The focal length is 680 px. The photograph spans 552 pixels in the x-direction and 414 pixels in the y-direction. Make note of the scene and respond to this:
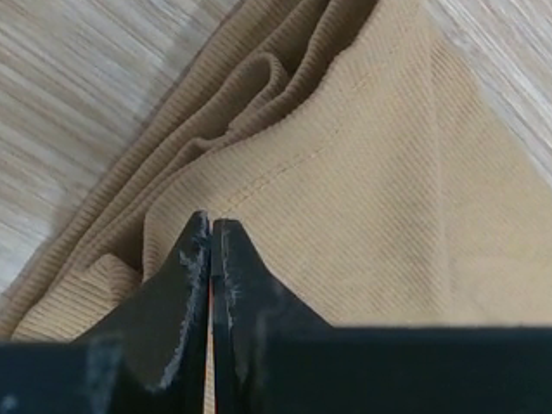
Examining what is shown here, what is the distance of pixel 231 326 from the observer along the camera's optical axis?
8.9 centimetres

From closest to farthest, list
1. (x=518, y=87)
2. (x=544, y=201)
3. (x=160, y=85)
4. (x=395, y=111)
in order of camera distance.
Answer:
(x=160, y=85) → (x=395, y=111) → (x=518, y=87) → (x=544, y=201)

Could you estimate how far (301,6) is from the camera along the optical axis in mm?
170

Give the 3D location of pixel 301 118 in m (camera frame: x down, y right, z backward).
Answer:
(-0.023, 0.007, -0.178)

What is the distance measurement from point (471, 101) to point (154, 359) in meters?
0.17

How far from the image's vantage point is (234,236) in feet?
0.44

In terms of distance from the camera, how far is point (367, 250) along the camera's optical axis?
216 millimetres

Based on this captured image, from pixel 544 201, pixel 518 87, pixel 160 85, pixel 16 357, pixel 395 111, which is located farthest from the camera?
pixel 544 201

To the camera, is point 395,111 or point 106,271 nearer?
point 106,271

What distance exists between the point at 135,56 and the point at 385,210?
93mm

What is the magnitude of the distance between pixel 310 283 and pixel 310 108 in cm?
5.7

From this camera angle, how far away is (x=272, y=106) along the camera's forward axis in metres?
0.17

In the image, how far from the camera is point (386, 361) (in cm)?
3.5

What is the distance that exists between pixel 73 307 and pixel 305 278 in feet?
0.23

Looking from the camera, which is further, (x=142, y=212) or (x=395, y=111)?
(x=395, y=111)

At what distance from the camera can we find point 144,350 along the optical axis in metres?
0.08

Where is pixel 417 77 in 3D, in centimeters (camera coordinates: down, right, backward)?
(-3.8, 4.1, -19.9)

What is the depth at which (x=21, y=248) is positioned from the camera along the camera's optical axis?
0.16 metres

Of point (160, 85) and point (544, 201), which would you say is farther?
point (544, 201)

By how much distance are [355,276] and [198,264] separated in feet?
0.36

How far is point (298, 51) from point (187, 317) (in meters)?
0.10

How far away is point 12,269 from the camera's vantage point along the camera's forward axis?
16.2cm

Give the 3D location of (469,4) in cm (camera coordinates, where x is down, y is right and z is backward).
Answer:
(-6.2, 5.9, -20.8)
